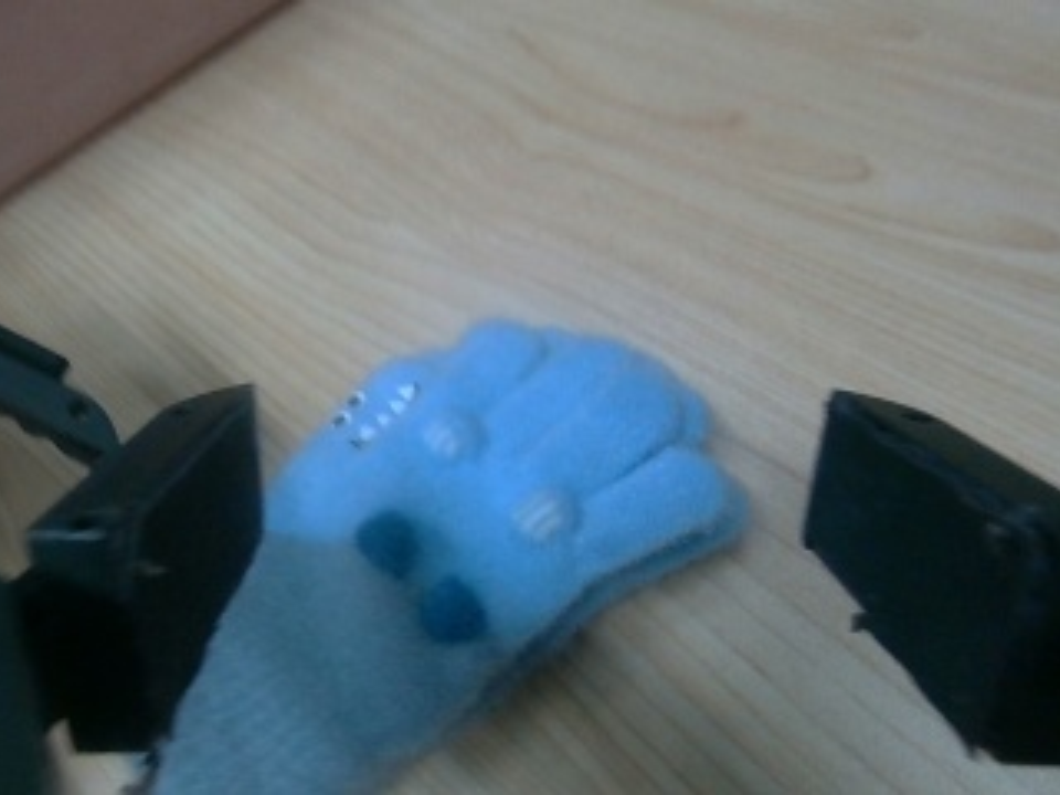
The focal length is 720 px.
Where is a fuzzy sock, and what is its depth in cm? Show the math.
Pixel: (505, 488)
Opposite edges: (316, 434), (500, 694)
Span in the image = √((500 − 316)² + (694 − 434)²) = 319 px
Real span ≈ 7.1 cm
Distance from the camera = focal length × real span ÷ span in the image = 720 × 7.1 ÷ 319 = 16.0 cm
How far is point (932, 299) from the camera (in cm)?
18.1
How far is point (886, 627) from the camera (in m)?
0.081
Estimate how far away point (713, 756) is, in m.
0.140
